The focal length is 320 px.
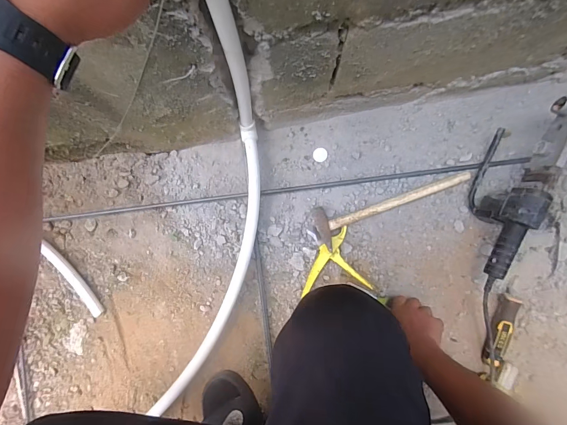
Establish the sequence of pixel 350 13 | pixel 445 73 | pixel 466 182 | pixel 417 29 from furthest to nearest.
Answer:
1. pixel 466 182
2. pixel 445 73
3. pixel 417 29
4. pixel 350 13

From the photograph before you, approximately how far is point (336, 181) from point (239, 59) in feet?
1.149

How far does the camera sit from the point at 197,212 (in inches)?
29.13

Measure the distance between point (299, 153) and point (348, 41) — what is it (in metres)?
0.296

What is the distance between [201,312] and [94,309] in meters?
0.261

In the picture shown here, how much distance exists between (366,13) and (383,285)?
509 millimetres

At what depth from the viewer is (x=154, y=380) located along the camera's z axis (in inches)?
28.28

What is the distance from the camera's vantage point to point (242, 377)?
0.702 metres

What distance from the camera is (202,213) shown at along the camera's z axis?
0.738 metres

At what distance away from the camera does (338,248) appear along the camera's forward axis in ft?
2.293

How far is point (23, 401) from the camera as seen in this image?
2.437 ft

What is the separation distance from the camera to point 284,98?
597 millimetres

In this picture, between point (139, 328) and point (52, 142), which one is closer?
point (52, 142)

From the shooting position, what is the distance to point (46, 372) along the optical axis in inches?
29.01

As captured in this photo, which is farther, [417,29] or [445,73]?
[445,73]

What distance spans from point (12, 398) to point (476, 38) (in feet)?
3.974

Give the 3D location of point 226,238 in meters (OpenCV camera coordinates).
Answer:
(-0.131, 0.059, 0.727)

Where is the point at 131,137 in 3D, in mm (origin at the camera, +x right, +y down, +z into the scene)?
(-318, -155, 652)

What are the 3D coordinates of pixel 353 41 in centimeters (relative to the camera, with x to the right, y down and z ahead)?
(9.6, -23.9, 46.3)

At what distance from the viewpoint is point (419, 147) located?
70.5 cm

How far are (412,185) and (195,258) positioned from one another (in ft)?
1.659

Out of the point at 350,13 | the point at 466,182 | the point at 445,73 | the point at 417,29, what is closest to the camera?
the point at 350,13

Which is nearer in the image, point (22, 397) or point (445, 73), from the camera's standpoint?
point (445, 73)
